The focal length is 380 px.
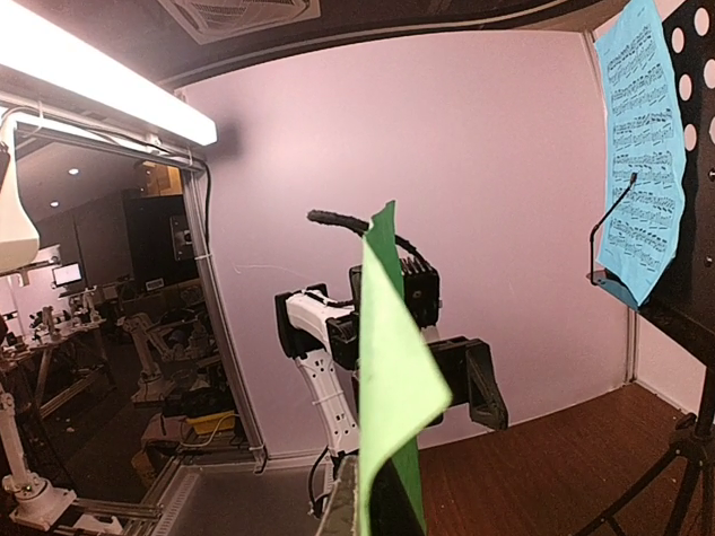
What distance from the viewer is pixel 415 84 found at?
0.750 metres

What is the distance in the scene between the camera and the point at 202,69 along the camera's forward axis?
8.543 ft

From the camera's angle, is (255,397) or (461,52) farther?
(255,397)

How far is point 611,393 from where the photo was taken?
0.807 m

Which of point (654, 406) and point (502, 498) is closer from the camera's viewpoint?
point (502, 498)

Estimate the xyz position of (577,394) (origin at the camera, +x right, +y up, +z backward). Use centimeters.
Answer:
(57.7, -33.3, -85.5)

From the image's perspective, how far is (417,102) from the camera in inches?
29.77

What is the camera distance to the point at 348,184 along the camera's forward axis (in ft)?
2.557

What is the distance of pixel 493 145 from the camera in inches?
30.50

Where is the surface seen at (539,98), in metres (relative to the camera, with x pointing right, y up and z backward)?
(0.420, 0.392, -0.760)

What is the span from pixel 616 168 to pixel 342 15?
271.9 centimetres

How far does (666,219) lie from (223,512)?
0.899 m

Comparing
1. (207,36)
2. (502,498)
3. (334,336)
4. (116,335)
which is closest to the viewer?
(334,336)

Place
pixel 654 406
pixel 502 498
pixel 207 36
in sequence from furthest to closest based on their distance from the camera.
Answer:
pixel 207 36, pixel 654 406, pixel 502 498

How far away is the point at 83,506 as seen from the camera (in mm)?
649

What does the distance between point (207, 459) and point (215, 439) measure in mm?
94

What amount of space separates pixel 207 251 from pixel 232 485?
0.550 meters

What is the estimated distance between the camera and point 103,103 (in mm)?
342

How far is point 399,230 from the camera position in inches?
31.45

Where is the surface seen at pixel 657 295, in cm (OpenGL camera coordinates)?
(26.9, -2.5, -27.0)

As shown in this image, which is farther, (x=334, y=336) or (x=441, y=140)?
(x=441, y=140)

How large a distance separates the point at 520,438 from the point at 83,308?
157.84 inches

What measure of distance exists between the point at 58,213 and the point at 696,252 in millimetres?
4691
